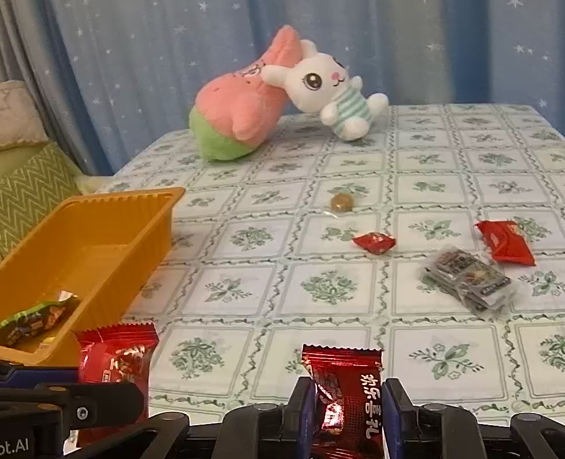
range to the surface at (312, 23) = 89.7 centimetres
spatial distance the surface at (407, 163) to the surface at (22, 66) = 153.1 centimetres
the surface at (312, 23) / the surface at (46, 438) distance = 95.9 centimetres
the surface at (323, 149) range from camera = 67.8 centimetres
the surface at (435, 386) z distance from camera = 27.4 centimetres
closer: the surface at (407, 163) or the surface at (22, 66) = the surface at (407, 163)
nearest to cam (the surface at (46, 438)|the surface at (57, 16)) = the surface at (46, 438)
